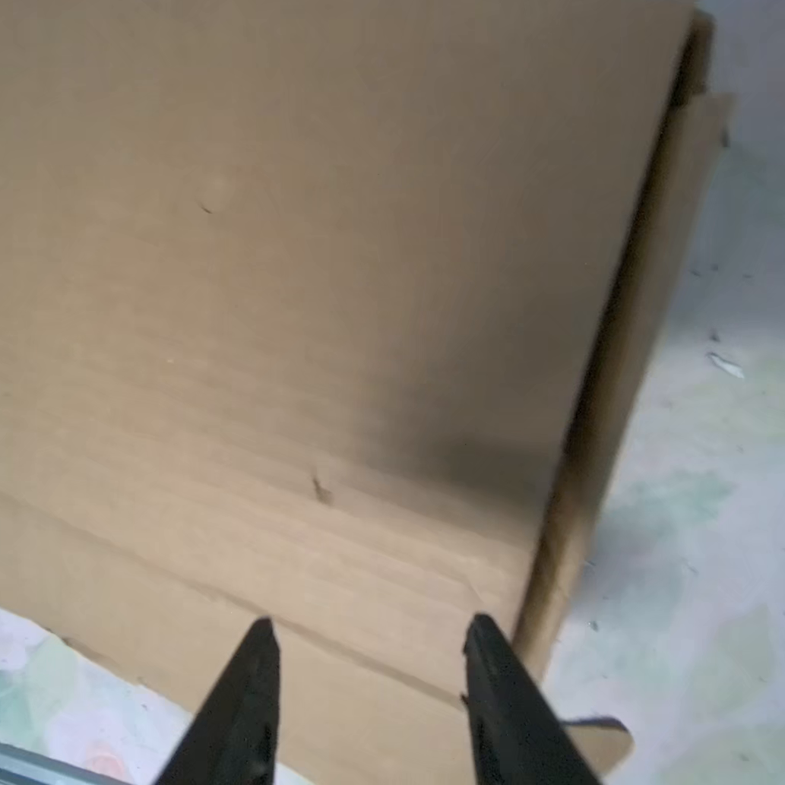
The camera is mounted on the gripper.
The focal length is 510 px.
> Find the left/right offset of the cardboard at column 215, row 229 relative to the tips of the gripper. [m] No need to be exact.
0.04 m left or so.
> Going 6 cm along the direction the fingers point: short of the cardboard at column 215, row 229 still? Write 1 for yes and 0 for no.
1
